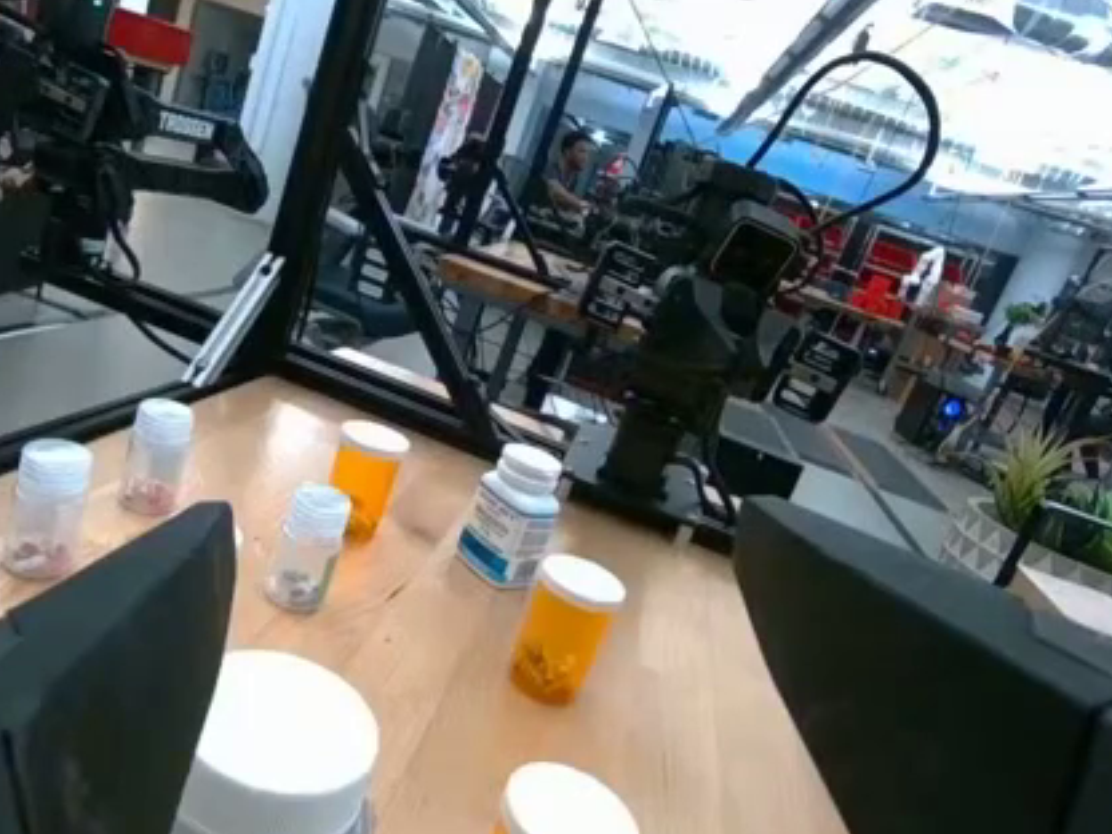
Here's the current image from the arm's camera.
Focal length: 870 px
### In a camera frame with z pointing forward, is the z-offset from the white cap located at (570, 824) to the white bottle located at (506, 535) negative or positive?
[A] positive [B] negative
[A]

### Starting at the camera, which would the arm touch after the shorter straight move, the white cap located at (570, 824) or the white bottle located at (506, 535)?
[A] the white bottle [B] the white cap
[B]

